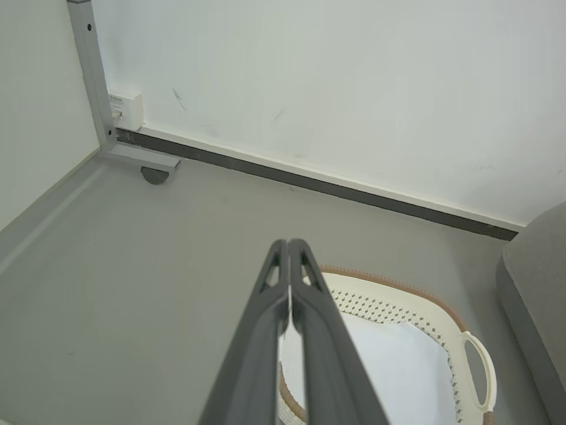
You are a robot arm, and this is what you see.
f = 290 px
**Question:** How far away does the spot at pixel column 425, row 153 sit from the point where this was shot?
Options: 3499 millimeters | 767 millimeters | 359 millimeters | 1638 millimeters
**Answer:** 767 millimeters

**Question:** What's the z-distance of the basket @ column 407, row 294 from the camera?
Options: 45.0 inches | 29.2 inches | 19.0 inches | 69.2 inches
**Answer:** 19.0 inches

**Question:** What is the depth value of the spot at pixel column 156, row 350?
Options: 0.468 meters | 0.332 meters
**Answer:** 0.468 meters

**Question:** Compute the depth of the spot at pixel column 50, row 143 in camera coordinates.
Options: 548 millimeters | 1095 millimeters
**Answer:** 548 millimeters

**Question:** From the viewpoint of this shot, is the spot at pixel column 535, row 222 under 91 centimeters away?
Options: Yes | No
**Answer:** Yes

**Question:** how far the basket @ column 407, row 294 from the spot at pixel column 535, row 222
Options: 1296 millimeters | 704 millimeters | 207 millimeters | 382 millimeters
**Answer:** 382 millimeters

